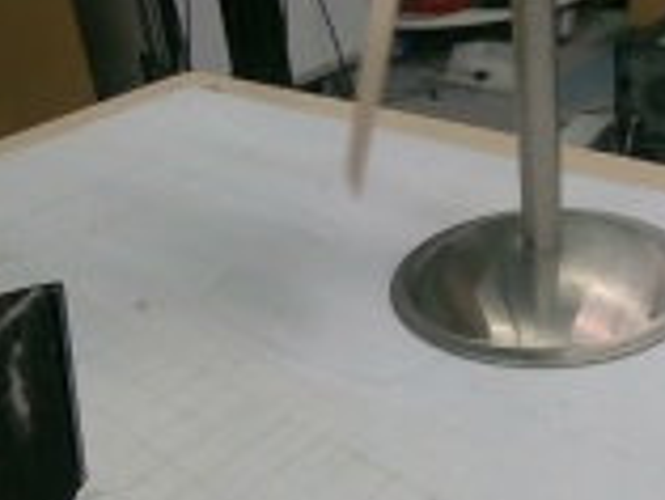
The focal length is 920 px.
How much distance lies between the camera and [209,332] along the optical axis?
0.443m

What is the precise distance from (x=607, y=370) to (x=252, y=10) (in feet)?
4.160

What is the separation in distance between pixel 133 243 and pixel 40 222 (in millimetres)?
88

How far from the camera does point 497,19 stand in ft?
9.505

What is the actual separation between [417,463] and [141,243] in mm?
263

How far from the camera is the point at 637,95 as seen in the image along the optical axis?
1746 millimetres

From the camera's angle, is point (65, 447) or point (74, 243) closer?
point (65, 447)

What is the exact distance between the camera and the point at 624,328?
389 millimetres

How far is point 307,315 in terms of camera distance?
444 millimetres

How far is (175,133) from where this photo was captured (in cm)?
71.1

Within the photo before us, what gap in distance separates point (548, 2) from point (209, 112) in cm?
41.2

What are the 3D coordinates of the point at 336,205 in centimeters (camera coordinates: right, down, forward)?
(0.3, -2.6, 55.4)

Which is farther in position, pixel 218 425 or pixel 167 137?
pixel 167 137

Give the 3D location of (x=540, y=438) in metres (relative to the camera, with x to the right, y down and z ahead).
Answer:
(0.078, 0.071, 0.341)

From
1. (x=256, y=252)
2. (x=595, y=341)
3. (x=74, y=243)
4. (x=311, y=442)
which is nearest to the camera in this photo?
(x=311, y=442)

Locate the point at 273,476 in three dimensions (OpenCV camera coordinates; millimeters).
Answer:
(-22, 85, 342)

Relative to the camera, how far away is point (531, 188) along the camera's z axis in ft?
1.368

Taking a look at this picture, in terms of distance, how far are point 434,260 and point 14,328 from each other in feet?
1.268

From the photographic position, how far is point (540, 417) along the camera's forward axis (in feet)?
1.151

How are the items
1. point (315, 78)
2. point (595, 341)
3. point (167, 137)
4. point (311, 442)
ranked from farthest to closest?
point (315, 78) → point (167, 137) → point (595, 341) → point (311, 442)

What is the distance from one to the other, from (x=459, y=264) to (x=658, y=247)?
0.314ft

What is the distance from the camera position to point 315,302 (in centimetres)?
45.4

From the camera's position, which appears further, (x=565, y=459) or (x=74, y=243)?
(x=74, y=243)
